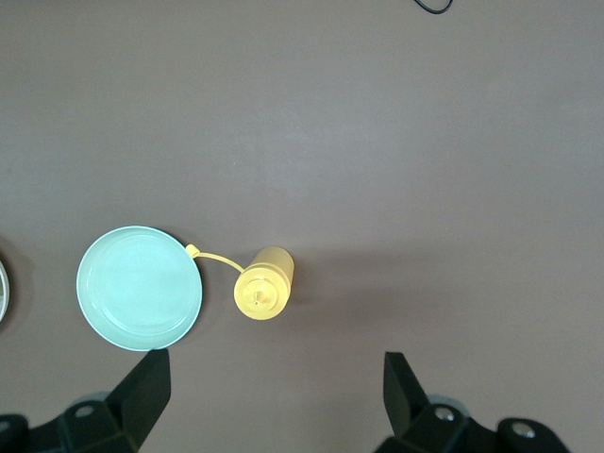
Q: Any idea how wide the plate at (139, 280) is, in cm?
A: 19.6
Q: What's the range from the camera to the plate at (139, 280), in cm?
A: 58.0
